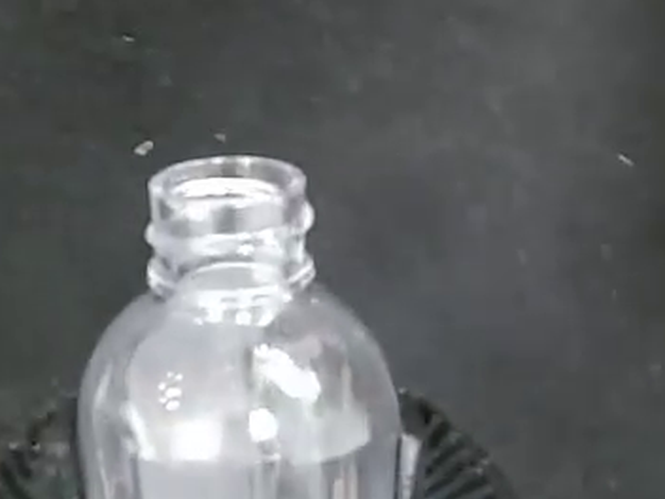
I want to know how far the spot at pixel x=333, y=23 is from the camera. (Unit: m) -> Looks like 0.158 m.
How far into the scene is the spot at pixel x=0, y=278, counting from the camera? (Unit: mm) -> About 170 mm.
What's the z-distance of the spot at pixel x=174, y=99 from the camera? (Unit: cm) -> Approximately 16.1 cm.
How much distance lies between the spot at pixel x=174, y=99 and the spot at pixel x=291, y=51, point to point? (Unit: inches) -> About 0.9 in, straight-line.
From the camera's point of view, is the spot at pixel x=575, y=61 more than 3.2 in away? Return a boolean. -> True
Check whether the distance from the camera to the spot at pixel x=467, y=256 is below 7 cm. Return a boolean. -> False
